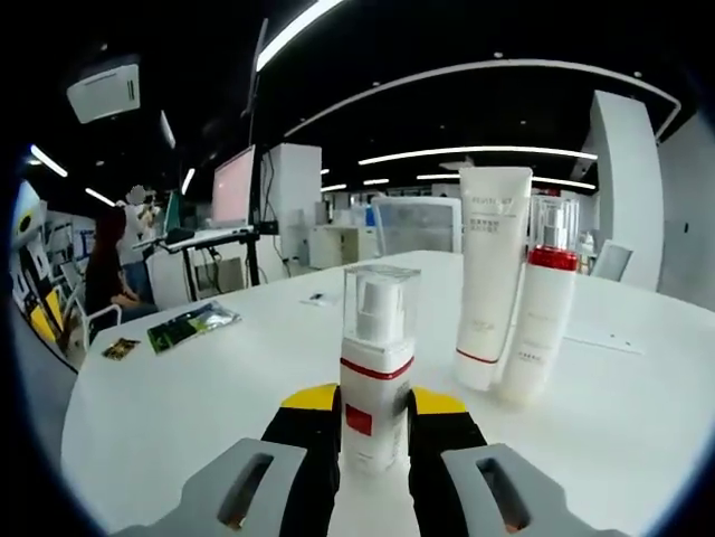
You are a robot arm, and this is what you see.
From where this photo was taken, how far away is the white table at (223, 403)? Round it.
16 centimetres
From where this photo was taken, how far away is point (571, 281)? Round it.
12 centimetres
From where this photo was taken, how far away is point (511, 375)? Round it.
15 centimetres
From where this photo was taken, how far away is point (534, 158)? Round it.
380 centimetres
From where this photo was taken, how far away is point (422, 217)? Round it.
106 centimetres
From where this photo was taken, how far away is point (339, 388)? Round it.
10 centimetres
